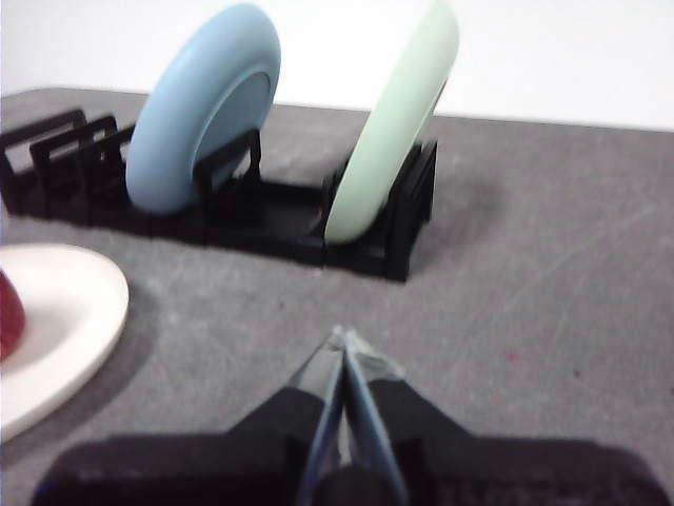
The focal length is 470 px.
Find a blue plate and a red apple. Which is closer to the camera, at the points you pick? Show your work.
Blue plate: at (214, 94), depth ≈ 34.8 cm
Red apple: at (13, 315), depth ≈ 29.4 cm
Comparison: 29.4 < 34.8
Closer to the camera: red apple
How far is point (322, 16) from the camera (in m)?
0.747
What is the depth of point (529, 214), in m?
0.464
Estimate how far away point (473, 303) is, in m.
0.349
